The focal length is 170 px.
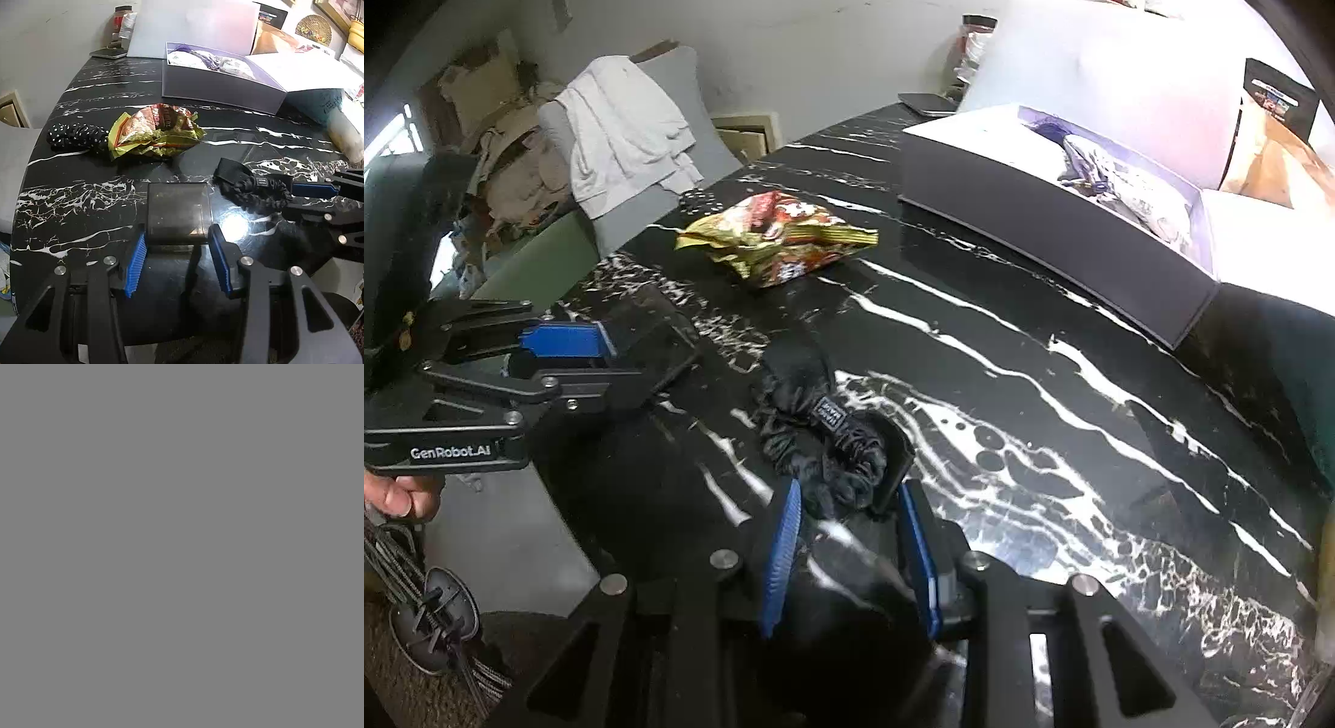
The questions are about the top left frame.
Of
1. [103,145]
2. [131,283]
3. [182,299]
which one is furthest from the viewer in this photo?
[103,145]

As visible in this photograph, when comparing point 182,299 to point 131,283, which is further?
point 182,299

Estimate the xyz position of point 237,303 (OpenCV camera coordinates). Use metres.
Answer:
(0.047, 0.102, 0.113)

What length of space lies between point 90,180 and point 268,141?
24.8 cm

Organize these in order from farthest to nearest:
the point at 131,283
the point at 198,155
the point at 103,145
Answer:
the point at 198,155
the point at 103,145
the point at 131,283

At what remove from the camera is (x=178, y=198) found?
0.385 feet

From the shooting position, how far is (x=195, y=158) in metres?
0.190

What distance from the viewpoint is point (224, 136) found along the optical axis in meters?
0.223

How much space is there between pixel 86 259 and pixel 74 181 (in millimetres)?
79

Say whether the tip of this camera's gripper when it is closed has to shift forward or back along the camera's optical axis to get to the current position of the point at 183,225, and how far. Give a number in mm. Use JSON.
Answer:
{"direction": "back", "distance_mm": 24}

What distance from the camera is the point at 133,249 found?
8.5 centimetres

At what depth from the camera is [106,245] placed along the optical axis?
124mm

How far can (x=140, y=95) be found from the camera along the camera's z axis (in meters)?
0.255

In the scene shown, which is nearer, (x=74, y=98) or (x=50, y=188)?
(x=50, y=188)

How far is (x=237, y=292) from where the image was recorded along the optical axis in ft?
0.202

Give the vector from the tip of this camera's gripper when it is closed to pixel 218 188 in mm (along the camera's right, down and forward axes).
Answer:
(41, -26, 42)

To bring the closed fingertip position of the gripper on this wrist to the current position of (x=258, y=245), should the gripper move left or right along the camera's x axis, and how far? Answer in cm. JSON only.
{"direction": "right", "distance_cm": 7.6}

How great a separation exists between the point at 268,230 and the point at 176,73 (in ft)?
0.807

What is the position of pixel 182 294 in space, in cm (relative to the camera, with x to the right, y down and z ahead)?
(0.1, 8.7, 11.3)

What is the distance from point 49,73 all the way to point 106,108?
2.023 ft

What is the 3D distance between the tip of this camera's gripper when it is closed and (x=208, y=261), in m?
0.041

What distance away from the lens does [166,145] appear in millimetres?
167

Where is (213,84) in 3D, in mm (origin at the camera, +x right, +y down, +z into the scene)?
(51, -158, 244)

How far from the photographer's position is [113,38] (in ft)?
1.363

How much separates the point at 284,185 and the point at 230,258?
0.128m

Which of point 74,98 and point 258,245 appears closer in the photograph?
point 258,245
